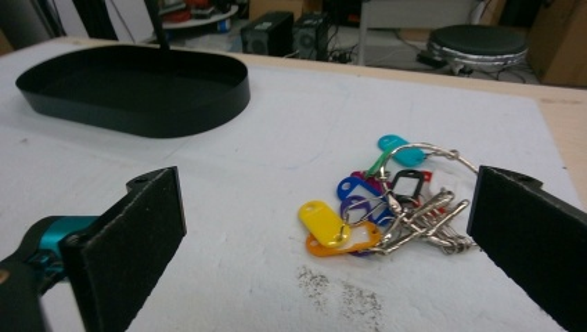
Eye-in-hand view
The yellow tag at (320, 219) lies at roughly 20.6 cm from the camera.
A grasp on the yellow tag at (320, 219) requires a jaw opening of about 2.1 cm.
